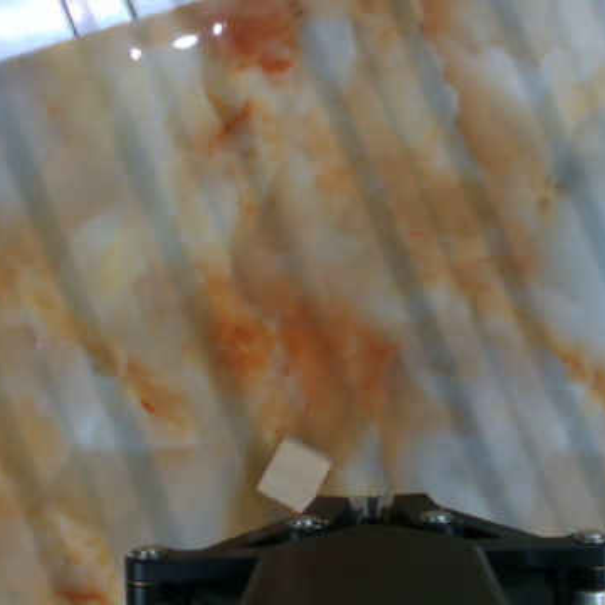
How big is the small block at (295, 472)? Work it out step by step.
Physical size ≈ 2.3 cm
Endpoints: (280, 501), (309, 448)
Size in the image = √((309 − 280)² + (501 − 448)²) = 60 px
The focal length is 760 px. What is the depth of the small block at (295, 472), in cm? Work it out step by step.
Depth = focal length × physical size / size in the image = 760 × 2.3 / 60 = 29.1 cm
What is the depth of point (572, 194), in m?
0.309
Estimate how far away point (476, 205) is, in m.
0.305
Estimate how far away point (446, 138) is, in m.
0.306
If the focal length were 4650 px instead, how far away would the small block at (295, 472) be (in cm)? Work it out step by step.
Depth = focal length × physical size / size in the image = 4650 × 2.3 / 60 = 178.2 cm
